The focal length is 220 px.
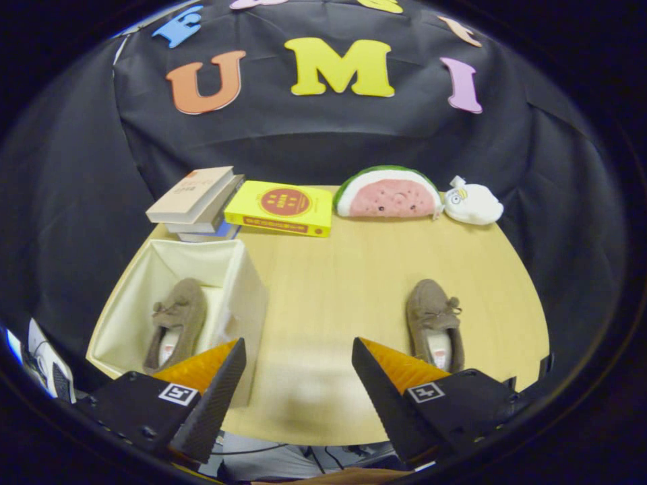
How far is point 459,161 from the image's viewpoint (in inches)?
28.86

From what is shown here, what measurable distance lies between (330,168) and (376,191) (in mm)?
341

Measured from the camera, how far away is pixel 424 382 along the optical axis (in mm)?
75

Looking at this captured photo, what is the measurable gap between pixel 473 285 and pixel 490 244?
0.700ft

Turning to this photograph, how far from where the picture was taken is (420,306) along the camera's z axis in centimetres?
31.8

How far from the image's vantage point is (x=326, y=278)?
0.43 metres

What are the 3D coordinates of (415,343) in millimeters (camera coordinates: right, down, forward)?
(152, 184, 290)

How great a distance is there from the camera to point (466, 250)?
1.624 ft

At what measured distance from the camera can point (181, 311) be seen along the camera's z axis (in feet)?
0.91

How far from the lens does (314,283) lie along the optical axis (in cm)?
41.8

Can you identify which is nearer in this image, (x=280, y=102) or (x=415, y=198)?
(x=415, y=198)

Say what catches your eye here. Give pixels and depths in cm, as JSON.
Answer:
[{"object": "watermelon cushion", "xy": [387, 193], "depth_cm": 53.0}, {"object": "box", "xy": [248, 296], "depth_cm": 27.9}]

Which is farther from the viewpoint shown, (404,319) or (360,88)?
(360,88)

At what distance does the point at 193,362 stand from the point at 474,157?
1.10 m

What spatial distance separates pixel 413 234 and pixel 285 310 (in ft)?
1.30

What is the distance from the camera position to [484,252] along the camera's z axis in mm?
486

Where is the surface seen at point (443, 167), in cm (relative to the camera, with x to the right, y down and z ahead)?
(51.4, -36.3, 76.6)

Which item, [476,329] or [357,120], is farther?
[357,120]
